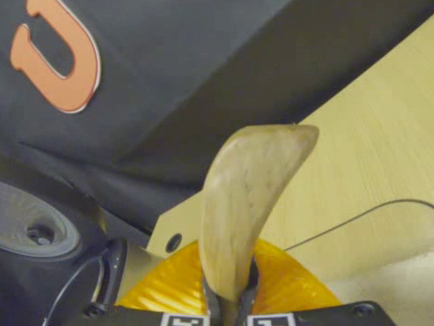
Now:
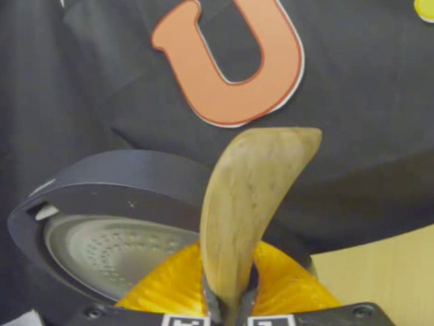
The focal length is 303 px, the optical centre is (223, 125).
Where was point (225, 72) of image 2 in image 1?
[58, 71]
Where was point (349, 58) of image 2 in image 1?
[124, 33]
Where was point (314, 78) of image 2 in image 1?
[107, 56]
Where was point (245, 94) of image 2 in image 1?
[75, 83]
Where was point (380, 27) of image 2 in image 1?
[133, 1]
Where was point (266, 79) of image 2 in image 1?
[81, 68]
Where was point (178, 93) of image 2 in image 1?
[42, 97]
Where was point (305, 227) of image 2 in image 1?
[179, 172]
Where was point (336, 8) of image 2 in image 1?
out of view
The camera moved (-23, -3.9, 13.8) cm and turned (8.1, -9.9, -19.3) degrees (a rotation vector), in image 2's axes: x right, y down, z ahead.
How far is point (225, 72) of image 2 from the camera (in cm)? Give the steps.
Same point in image 1: (58, 71)
Lens distortion: too large to triangulate
Estimated depth ~ 58.1 cm
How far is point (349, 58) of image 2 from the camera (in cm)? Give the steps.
Same point in image 1: (124, 33)
Lens distortion: too large to triangulate
Estimated depth ~ 43.7 cm
